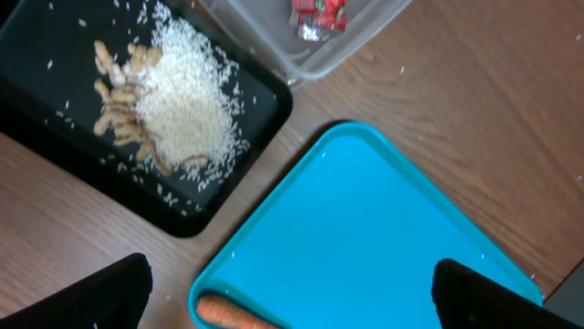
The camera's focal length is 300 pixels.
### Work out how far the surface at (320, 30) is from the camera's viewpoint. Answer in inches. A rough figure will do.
12 in from the camera.

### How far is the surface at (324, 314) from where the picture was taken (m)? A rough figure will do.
Close to 0.37 m.

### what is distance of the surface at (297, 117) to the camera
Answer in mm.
328 mm.

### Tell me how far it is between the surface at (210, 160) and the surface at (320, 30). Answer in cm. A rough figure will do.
Straight line: 18 cm.

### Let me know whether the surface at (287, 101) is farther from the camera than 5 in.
Yes.

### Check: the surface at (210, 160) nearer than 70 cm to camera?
Yes.

